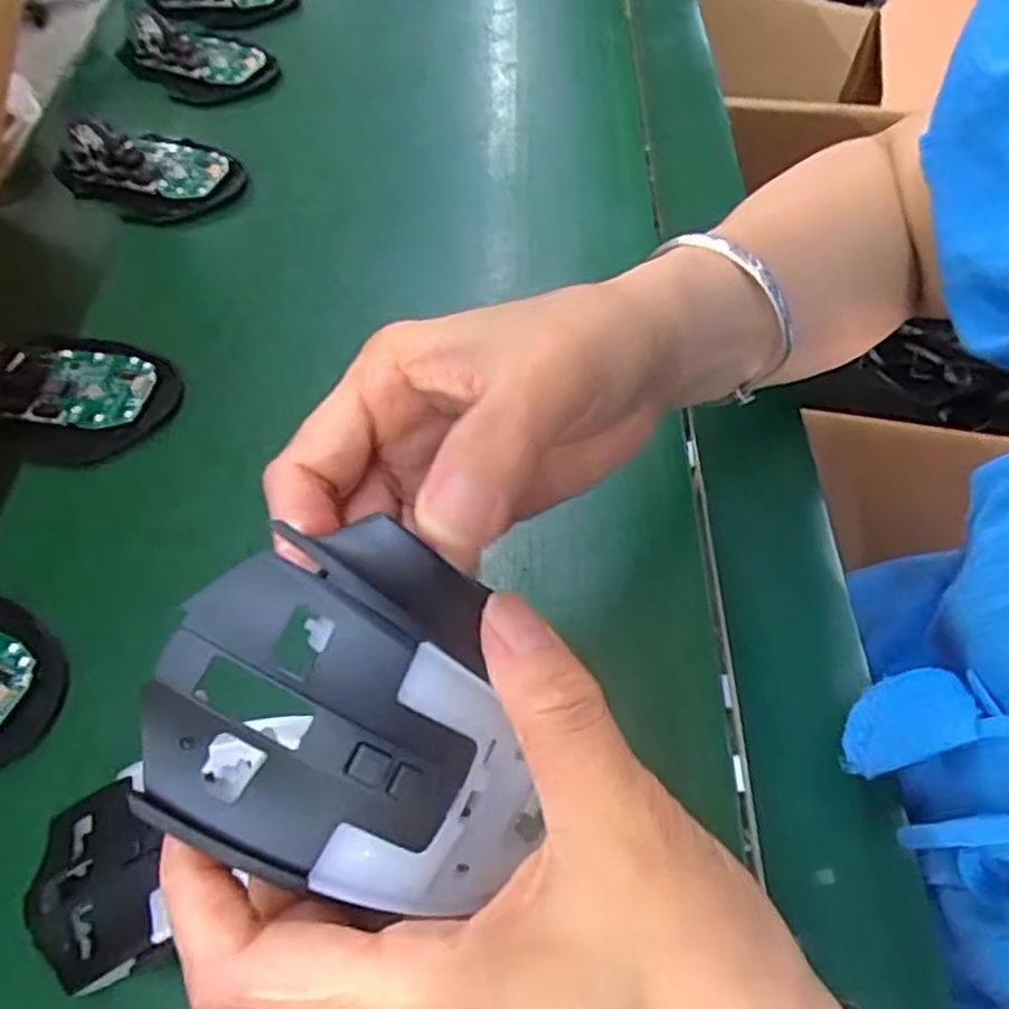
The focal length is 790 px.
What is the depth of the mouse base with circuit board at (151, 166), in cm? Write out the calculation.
Edge pixels: (58, 153), (245, 190)
Real size ~ 11.5 cm
Size in the image = sqrt((245 - 58)**2 + (190 - 153)**2) = 191 px
Depth = focal length * real size / size in the image = 790 * 11.5 / 191 = 47.6 cm
